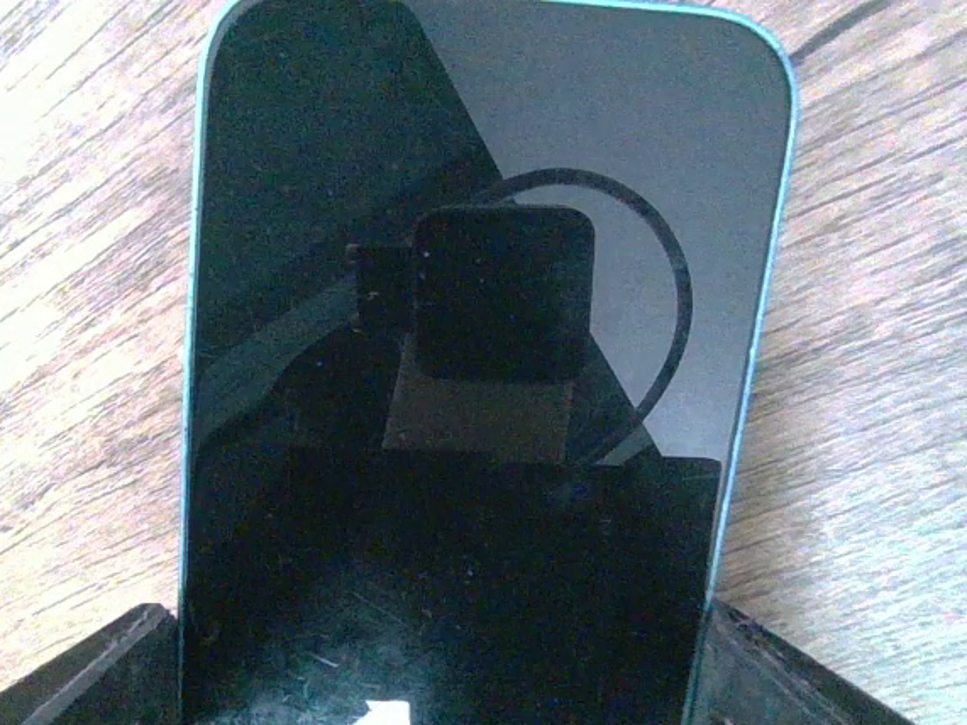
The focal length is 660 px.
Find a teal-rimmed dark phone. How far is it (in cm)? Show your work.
Location: (476, 426)
Endpoints: (186, 400), (743, 420)
Size in pixels = sqrt((743 - 186)**2 + (420 - 400)**2) = 557 px
Actual size ~ 7.0 cm
Distance = focal length * actual size / size in pixels = 660 * 7.0 / 557 = 8.3 cm
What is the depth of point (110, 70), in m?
0.104
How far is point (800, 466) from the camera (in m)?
0.089
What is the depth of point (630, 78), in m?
0.075
